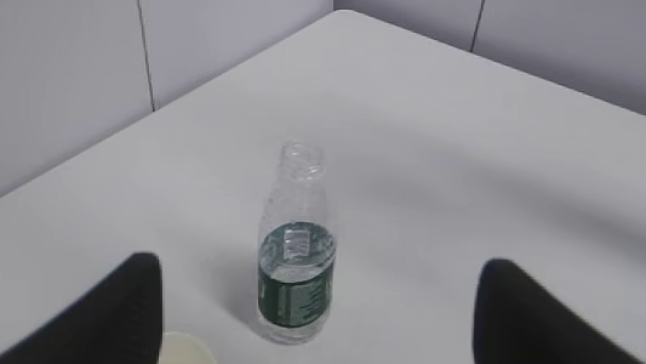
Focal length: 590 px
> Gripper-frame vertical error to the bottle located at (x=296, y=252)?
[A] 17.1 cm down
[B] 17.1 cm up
A
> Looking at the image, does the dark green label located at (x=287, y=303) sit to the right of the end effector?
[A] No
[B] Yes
A
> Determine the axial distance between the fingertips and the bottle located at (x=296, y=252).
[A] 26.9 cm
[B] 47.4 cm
A
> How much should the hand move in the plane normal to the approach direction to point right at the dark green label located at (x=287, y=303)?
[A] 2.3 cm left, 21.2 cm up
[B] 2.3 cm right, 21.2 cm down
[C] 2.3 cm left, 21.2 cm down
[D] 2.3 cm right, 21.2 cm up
C
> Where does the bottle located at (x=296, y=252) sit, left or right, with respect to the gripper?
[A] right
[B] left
B
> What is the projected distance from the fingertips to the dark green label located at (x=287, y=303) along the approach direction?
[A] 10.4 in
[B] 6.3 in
A
